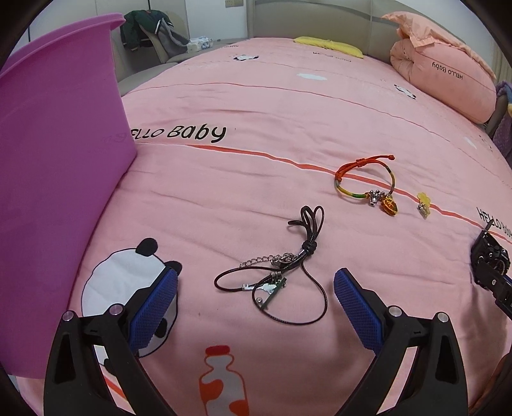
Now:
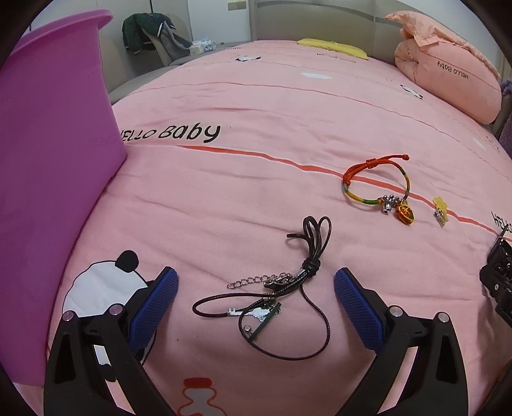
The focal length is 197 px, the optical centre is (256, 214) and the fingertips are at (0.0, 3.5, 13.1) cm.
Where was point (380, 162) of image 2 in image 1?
[368, 161]
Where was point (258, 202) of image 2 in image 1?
[263, 195]
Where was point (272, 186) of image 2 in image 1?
[275, 182]
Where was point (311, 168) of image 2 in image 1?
[308, 166]
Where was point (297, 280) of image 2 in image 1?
[298, 258]
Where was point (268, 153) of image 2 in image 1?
[270, 153]
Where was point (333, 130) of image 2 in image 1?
[328, 131]
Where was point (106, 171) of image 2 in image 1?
[117, 168]
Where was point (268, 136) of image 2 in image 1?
[269, 137]
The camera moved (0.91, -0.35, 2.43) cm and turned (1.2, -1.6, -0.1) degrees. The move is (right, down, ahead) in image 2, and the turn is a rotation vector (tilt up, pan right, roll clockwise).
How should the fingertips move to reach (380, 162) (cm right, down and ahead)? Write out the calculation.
Match in image 1: (368, 161)
Lens distortion: too large to triangulate
Depth by eye ≈ 14.9 cm
Right of the camera ≈ 11.3 cm
Down from the camera ≈ -4.7 cm
From the fingertips = (right, down, depth) − fingertips = (11.3, -4.7, 14.9) − (0.0, 3.5, 13.1) = (11.3, -8.2, 1.8) cm
If I closed now, would that point be between the fingertips? no
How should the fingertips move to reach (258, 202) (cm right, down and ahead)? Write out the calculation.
Match in image 1: (263, 195)
Lens distortion: small
Without the rotation = (263, 195) rotated by (-1.2, 1.6, 0.1) degrees = (269, 199)
Parallax in x = 269 − 258 = 11 px
Pixels from centre = 269 − 256 = 13 px
Depth = (focal length × move right − pixels from centre × move ahead) / parallax = (197 × 0.91 − 13 × 2.43) / 11 = (179.27 − 31.59) / 11 = 147.68 / 11 = 13.4 cm
Right of the camera = (x − centre x) × depth / focal length = (258 − 256) × 13.4 / 197 = 0.1 cm
Down from the camera = (y − centre y) × depth / focal length = (202 − 214) × 13.4 / 197 = -0.8 cm
From the fingertips = (right, down, depth) − fingertips = (0.1, -0.8, 13.4) − (0.0, 3.5, 13.1) = (0.1, -4.3, 0.3) cm
If I closed now, would that point be between the fingertips? no
